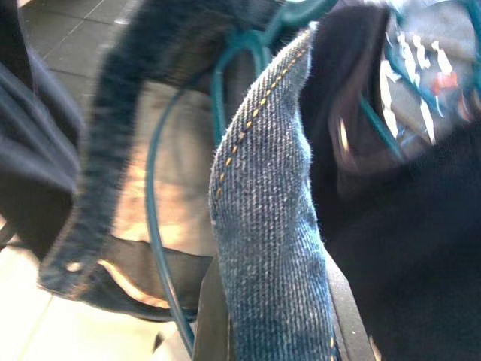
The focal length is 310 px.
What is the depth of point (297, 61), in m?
0.06
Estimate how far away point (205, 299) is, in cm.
6.8
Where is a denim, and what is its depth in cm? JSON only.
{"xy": [271, 250], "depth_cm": 5.9}
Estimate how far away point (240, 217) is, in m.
0.06
